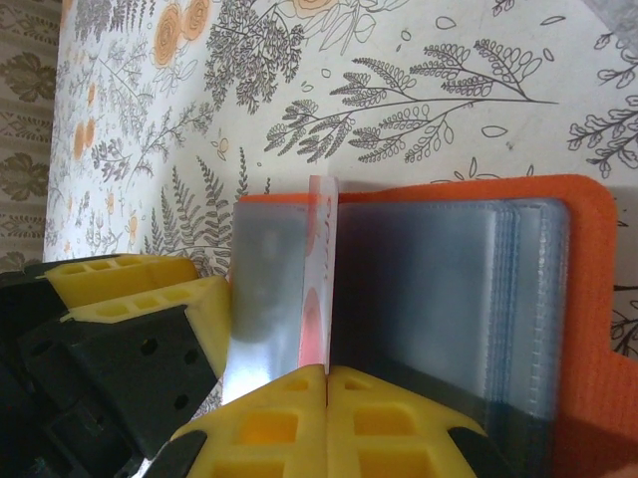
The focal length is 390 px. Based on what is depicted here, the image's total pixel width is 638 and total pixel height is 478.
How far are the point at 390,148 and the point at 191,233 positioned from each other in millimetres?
132

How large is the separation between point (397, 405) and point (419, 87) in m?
0.089

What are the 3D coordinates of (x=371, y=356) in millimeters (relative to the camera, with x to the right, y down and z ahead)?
(14, 33, 109)

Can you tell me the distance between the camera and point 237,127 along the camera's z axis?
0.186 meters

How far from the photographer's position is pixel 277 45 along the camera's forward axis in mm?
166

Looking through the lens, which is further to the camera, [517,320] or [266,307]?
[266,307]

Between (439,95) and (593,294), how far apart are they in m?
0.068

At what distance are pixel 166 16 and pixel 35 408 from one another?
0.788ft

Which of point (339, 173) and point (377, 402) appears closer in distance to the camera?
point (377, 402)

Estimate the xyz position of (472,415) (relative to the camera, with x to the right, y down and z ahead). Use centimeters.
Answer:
(3.3, 3.8, 8.4)

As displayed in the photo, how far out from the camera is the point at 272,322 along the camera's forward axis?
0.475ft

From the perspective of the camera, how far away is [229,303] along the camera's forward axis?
6.63 inches

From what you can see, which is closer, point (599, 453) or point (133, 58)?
point (599, 453)

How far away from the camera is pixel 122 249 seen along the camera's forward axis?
0.292 metres

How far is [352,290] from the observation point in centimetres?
11.8

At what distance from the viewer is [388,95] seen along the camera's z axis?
0.124 metres

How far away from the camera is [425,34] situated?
4.53 inches

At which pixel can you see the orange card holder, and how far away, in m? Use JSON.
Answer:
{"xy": [588, 299], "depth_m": 0.070}
